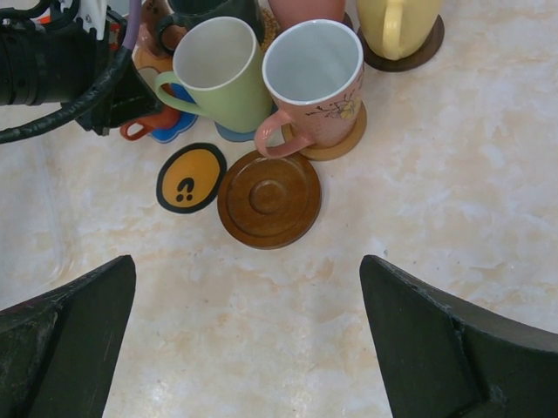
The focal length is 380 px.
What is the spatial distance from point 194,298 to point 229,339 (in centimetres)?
5.6

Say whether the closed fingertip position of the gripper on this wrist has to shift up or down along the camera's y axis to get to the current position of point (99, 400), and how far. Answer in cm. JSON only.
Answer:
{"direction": "down", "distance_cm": 3.7}

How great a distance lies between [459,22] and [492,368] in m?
0.437

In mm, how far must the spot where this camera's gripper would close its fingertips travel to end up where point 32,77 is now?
229

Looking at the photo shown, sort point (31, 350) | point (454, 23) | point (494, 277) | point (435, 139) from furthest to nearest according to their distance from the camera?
point (454, 23), point (435, 139), point (494, 277), point (31, 350)

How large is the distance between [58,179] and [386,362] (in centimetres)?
49.0

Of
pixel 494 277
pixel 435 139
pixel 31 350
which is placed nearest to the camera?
pixel 31 350

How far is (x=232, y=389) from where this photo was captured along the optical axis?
0.347m

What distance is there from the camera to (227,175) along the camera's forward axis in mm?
407

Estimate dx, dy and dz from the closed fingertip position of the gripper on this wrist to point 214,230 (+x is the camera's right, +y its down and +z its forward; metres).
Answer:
(-0.058, 0.002, 0.254)

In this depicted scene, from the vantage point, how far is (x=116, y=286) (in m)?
0.124

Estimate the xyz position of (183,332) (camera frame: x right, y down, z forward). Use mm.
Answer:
(-97, 125, 375)

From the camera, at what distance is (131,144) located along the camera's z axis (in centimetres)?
46.8

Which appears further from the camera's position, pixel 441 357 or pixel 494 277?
pixel 494 277

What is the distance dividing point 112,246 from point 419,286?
1.300 feet

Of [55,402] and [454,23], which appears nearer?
[55,402]

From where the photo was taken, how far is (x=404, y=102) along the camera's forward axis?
0.397m

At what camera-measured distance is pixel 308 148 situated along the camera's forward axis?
397 millimetres

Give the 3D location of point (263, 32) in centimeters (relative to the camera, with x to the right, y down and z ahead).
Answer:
(-1.9, -20.8, 44.5)

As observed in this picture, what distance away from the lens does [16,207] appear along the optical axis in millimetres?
483

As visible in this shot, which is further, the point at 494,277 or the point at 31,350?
the point at 494,277

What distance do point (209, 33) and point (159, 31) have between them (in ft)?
0.260

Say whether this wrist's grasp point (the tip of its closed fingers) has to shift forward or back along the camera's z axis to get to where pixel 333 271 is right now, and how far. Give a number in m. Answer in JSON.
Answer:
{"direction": "forward", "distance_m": 0.212}

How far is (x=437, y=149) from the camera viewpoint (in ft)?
1.223

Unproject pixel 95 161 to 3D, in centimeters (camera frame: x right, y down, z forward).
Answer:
(-23.7, -6.1, 47.3)

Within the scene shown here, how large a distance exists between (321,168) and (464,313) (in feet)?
1.021

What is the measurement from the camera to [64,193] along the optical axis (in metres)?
0.469
